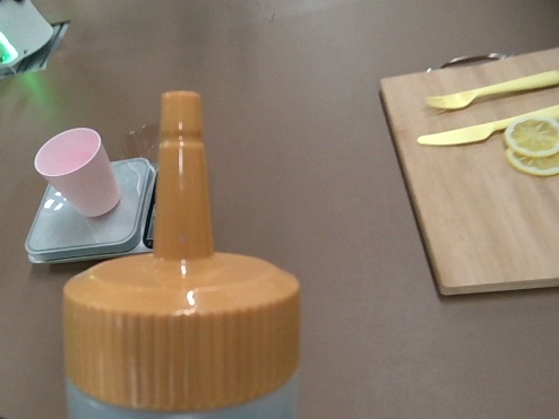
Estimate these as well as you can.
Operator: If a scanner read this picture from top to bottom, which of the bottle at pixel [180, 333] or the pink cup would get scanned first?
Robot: The pink cup.
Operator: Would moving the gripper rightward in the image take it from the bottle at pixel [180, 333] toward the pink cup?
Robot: No.
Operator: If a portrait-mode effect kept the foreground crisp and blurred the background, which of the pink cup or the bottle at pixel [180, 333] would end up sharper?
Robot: The bottle.
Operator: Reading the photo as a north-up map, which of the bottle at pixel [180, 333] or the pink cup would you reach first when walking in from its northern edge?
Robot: The pink cup.
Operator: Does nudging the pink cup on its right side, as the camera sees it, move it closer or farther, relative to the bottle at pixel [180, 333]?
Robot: Farther.
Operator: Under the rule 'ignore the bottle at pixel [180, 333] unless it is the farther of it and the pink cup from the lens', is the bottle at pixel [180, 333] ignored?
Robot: Yes.
